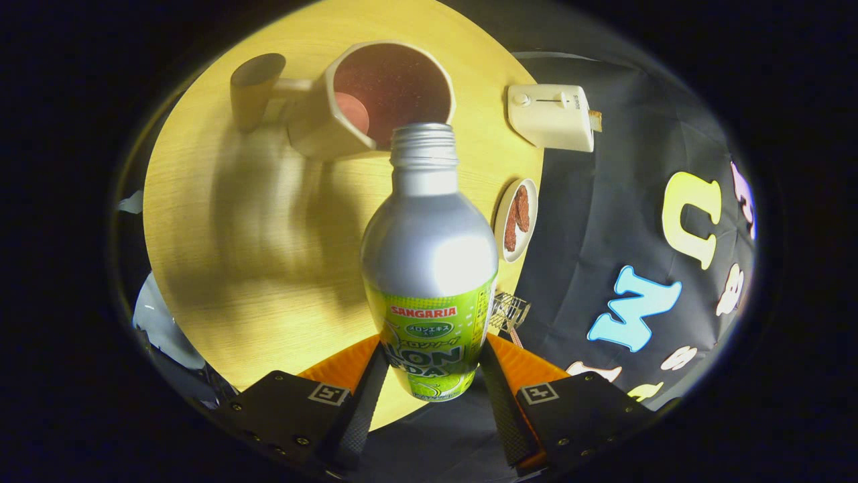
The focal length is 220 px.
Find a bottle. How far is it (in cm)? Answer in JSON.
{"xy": [429, 261], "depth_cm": 7.7}
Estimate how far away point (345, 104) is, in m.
0.15
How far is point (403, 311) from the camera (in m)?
0.09
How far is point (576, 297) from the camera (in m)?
0.65
